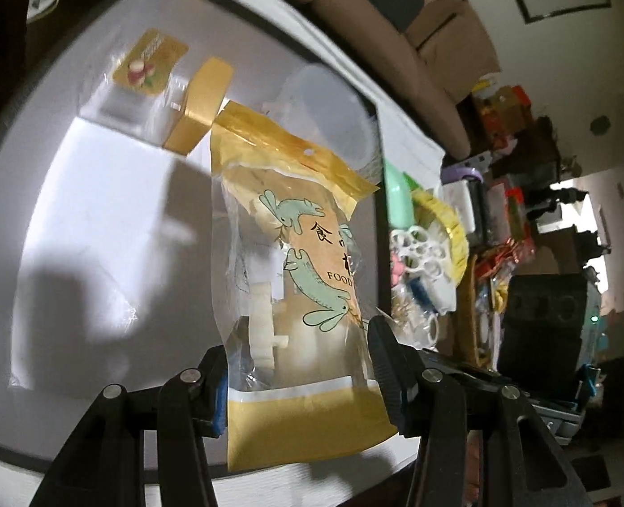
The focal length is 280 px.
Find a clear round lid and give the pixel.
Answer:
[328, 115]

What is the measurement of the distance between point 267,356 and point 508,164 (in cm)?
279.0

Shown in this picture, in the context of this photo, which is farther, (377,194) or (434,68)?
(434,68)

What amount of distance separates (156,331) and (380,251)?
0.197 m

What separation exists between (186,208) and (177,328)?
104mm

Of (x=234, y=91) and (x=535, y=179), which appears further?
(x=535, y=179)

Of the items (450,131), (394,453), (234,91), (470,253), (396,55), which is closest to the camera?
(234,91)

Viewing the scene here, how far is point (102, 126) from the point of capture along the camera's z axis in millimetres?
171

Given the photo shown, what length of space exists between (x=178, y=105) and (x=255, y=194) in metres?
0.104

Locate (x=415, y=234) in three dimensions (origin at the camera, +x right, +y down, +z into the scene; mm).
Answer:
(184, -33, 472)

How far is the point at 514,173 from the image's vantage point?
2012 millimetres

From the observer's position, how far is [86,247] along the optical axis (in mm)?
158

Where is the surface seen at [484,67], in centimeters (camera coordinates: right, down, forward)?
(108.7, -117.4, 119.7)

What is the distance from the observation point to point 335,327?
0.446 ft

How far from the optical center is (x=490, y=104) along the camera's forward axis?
1.612m

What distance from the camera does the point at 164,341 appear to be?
0.192 m

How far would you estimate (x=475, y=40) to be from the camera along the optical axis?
41.11 inches

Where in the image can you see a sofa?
(404,12)

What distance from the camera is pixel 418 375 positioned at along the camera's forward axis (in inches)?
3.24
